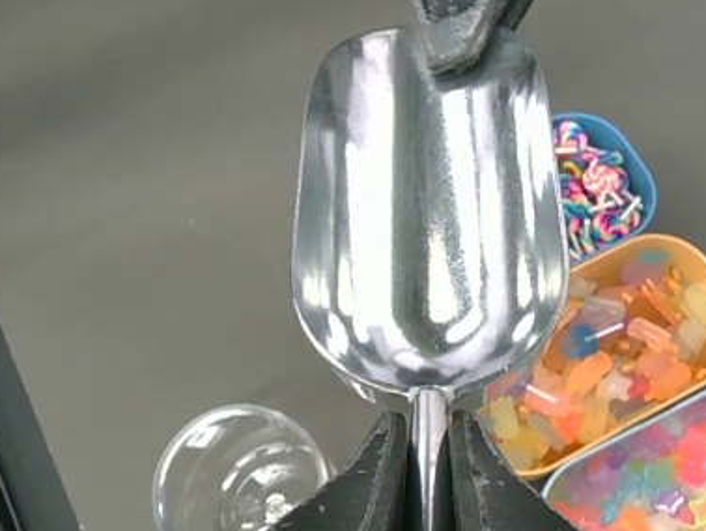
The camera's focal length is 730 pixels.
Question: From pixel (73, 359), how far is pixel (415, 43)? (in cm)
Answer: 40

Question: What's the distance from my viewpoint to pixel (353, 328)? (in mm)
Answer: 139

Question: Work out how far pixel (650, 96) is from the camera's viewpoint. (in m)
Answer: 0.54

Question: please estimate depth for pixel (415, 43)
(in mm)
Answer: 171

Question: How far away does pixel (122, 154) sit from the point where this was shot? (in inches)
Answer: 22

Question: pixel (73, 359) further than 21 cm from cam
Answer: yes

